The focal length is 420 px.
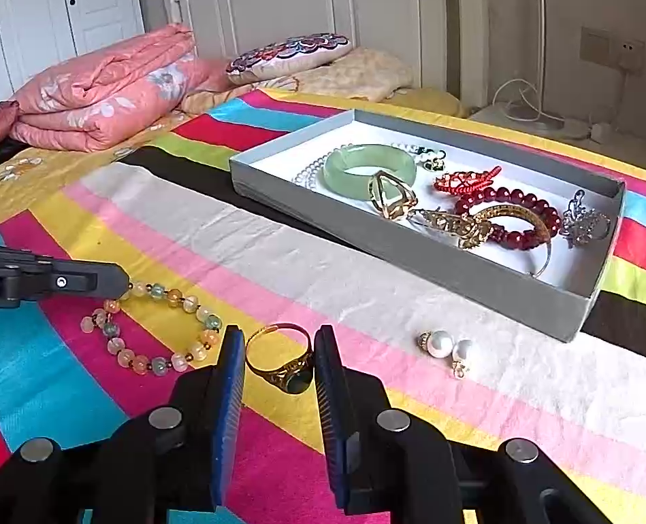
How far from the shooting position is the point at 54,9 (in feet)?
5.14

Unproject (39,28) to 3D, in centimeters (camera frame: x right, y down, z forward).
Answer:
(-144.5, -120.9, 155.7)

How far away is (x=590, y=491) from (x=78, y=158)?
4.063 ft

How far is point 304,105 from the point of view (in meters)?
0.57

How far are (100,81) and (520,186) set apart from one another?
1.11m

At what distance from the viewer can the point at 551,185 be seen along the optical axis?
1.036 feet

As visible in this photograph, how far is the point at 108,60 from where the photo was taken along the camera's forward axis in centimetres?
100.4

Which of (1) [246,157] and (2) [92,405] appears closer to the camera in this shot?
(2) [92,405]

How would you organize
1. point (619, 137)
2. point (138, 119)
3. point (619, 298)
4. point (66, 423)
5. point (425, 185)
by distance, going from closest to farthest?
point (66, 423) < point (619, 298) < point (425, 185) < point (619, 137) < point (138, 119)

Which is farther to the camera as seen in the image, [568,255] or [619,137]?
[619,137]

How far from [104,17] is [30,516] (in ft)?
8.20

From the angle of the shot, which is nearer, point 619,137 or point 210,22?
point 619,137

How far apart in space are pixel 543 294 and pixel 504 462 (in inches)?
5.94

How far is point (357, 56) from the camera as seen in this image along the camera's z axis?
3.594 feet

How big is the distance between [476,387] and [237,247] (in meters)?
0.18

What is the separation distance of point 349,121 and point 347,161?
0.09 meters

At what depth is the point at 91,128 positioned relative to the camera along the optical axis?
97.4cm

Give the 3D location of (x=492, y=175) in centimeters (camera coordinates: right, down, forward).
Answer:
(13.5, -6.6, 30.7)

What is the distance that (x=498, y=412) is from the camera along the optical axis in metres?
0.17

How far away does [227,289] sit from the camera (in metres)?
0.25

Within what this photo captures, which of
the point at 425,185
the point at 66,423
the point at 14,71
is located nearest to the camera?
the point at 66,423

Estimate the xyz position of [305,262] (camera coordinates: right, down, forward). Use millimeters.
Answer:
(-11, 0, 271)

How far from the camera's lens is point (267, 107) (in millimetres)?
572
